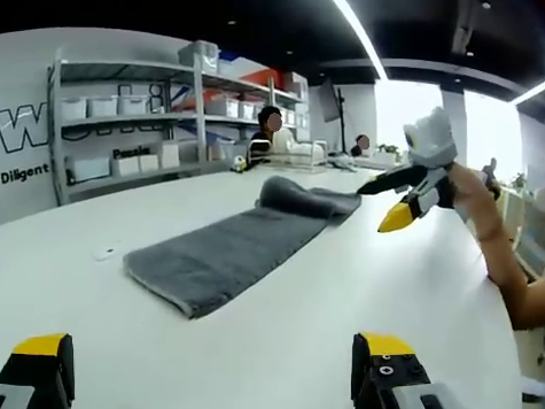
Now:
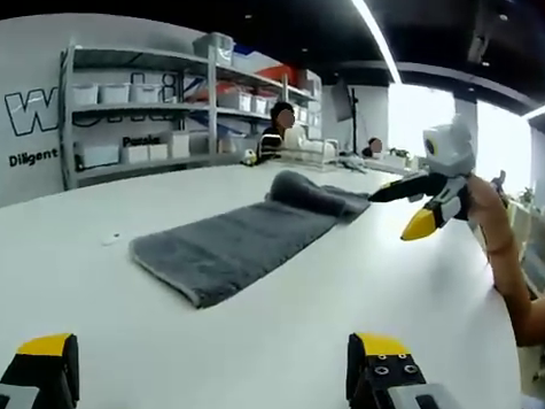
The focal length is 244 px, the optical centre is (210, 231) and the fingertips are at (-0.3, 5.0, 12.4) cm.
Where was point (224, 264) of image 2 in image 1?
[216, 274]
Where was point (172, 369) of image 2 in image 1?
[169, 378]
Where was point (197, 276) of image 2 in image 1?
[190, 287]
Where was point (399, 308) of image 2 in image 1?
[393, 306]
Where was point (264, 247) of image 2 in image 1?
[255, 254]
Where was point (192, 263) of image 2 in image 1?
[185, 275]
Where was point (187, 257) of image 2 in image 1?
[180, 269]
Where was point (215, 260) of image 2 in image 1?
[207, 270]
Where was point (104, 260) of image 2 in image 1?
[98, 274]
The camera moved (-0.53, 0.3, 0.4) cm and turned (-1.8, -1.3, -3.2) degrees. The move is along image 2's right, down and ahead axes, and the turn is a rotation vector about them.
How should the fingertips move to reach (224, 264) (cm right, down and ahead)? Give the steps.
Match in image 1: (216, 274)
Lens distortion: small
With the camera's turn undone = (216, 274) rotated by (1.8, 1.3, 3.2) degrees = (219, 267)
Parallax in x = 219 - 224 = -5 px, too small to triangulate
Depth by eye: about 27.9 cm
Right of the camera = (x - centre x) * depth / focal length = (224 - 210) * 27.9 / 244 = 1.6 cm
Down from the camera = (y - centre y) * depth / focal length = (264 - 231) * 27.9 / 244 = 3.8 cm
From the fingertips = (right, down, depth) - fingertips = (1.6, 3.8, 27.9) - (-0.3, 5.0, 12.4) = (1.9, -1.2, 15.5) cm
Between the fingers? no
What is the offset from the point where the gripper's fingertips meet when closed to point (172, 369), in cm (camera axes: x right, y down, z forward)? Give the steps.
Match in image 1: (169, 378)
Lens distortion: too large to triangulate
Depth by eye: about 15.4 cm
Right of the camera: about -2.7 cm
Down from the camera: about 9.9 cm
From the fingertips = (right, down, depth) - fingertips = (-2.7, 9.9, 15.4) - (-0.3, 5.0, 12.4) = (-2.4, 4.9, 3.0) cm
Between the fingers? no
